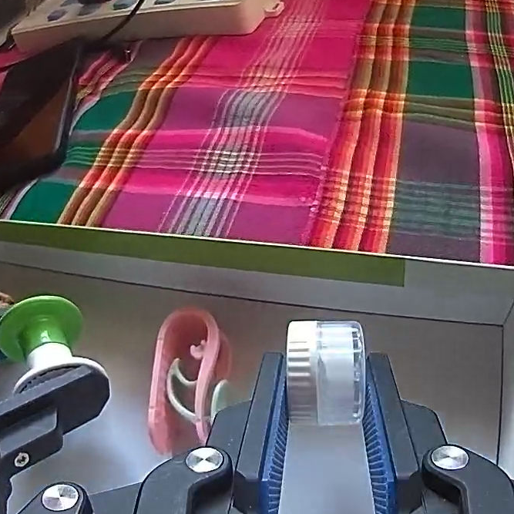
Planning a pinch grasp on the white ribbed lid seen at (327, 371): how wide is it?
1.8 centimeters
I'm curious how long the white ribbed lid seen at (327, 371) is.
2.6 centimeters
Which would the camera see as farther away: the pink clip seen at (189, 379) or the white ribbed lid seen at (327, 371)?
the pink clip
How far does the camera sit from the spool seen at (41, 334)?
13.7 centimeters
